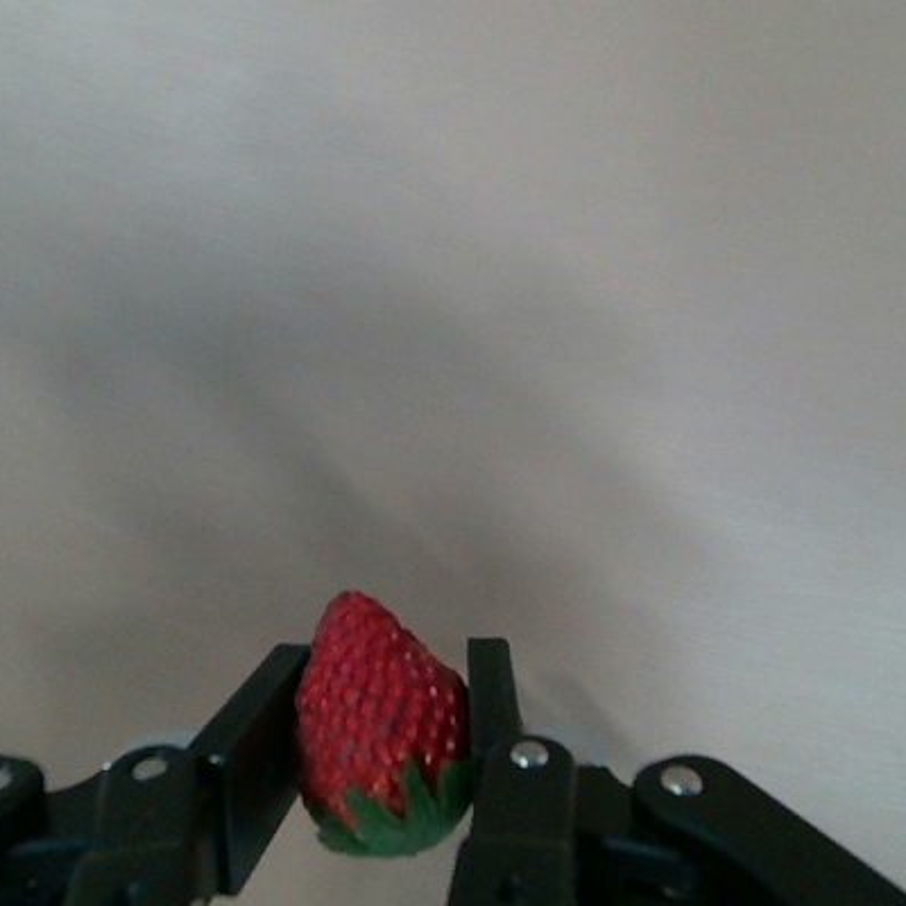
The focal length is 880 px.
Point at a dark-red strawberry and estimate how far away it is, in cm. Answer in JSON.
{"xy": [372, 723], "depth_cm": 12.8}
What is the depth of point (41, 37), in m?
0.206
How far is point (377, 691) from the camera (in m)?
0.132
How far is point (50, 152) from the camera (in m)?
0.203
